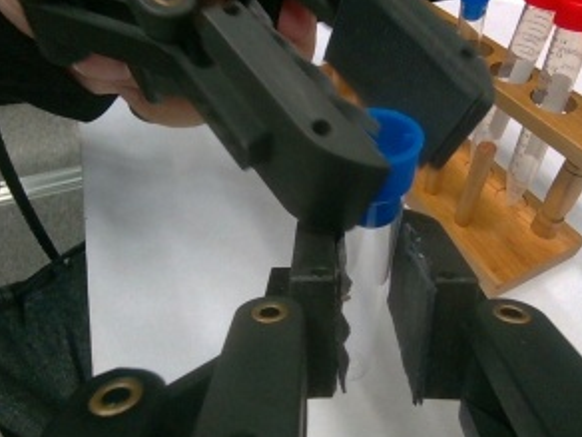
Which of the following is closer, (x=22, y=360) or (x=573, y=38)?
(x=573, y=38)

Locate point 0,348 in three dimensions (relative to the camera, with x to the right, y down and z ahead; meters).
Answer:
(-0.182, 0.082, 0.284)

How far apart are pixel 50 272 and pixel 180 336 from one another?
0.512 feet

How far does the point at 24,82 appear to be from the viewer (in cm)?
19.6

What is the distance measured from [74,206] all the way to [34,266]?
0.602 ft

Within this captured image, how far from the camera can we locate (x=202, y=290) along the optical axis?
24.8 centimetres

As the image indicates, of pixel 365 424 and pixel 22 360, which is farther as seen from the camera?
pixel 22 360

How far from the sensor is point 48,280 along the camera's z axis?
1.061 ft

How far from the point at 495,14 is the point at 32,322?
20.27 inches

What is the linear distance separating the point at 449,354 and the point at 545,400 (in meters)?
0.027

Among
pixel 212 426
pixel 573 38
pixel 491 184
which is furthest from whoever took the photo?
pixel 491 184

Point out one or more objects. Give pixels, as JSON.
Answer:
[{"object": "blue cap", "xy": [393, 150]}]

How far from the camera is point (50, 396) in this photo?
0.270 metres

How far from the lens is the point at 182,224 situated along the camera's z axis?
0.282 m

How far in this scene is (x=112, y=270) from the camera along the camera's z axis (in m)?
0.262

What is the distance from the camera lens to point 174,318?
0.238 metres

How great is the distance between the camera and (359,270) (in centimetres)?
8.8

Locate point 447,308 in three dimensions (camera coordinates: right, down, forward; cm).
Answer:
(2.7, 1.5, 7.2)
